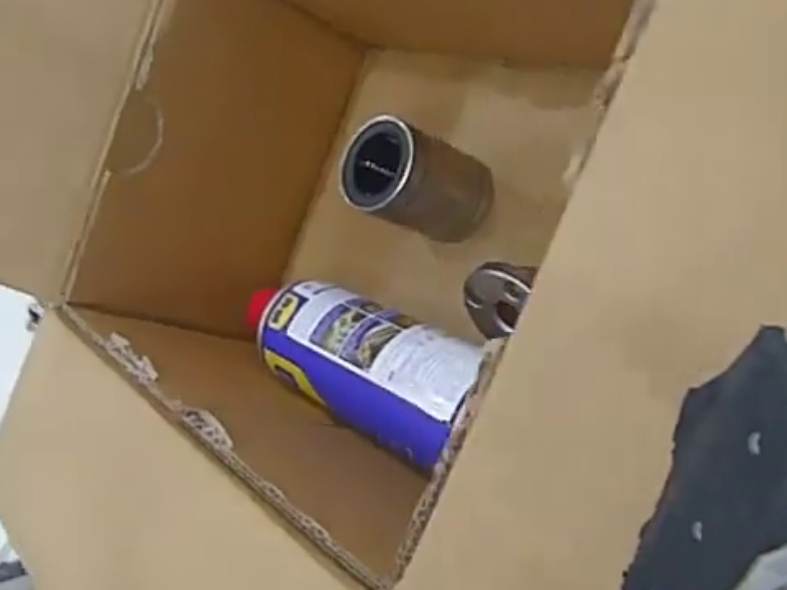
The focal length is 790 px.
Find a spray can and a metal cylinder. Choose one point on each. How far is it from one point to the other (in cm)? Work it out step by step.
Spray can: at (395, 378), depth: about 38.2 cm
Metal cylinder: at (409, 179), depth: about 39.8 cm
Offset across the image: about 10.0 cm
Depth offset = 39.8 - 38.2 = 1.6 cm
Total distance = sqrt(offset across the image^2 + depth offset^2) = sqrt(10.0^2 + 1.6^2) = 10.1 cm
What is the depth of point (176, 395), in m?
0.375
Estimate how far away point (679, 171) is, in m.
0.204
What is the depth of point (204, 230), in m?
0.500
